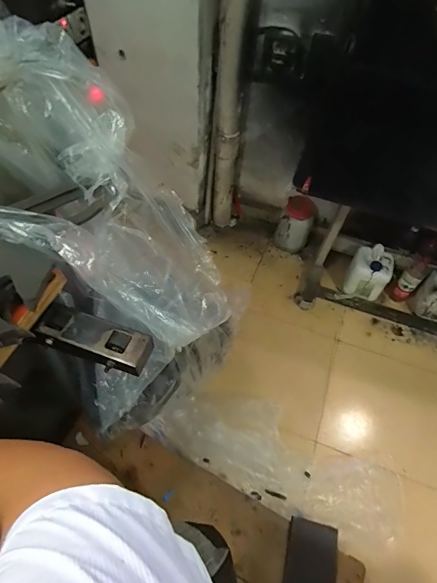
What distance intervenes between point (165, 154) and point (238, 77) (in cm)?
45.4

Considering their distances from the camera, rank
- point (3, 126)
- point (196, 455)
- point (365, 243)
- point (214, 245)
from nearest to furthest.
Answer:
point (3, 126) < point (196, 455) < point (365, 243) < point (214, 245)

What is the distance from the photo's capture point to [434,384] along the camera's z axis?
1.602 meters

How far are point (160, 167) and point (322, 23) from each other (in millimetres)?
869

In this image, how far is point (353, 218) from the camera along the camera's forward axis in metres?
1.778

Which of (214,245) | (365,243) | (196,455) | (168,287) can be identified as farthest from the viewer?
(214,245)

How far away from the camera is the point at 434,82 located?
4.422ft

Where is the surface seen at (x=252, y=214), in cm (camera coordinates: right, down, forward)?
(19.5, -44.5, 209.6)

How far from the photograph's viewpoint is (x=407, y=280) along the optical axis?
179.1 centimetres

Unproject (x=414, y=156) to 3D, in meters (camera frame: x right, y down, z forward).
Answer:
(0.845, -0.579, 1.554)

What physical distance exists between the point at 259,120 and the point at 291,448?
1.437 m

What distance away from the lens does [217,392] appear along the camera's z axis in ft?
5.032

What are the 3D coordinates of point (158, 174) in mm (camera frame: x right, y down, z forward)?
(-291, -569, 1763)

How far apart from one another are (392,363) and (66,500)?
173.2cm

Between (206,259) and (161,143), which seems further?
(161,143)

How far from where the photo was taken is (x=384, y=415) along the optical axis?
1.560 meters

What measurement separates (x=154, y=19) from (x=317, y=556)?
2.062 metres

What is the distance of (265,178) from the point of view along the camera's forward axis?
1.903 metres

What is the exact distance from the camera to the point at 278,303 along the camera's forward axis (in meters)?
1.830

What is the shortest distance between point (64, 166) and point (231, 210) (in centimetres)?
149.2

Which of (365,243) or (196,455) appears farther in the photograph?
(365,243)

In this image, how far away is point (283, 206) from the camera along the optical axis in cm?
201.7

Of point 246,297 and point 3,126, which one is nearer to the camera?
point 3,126
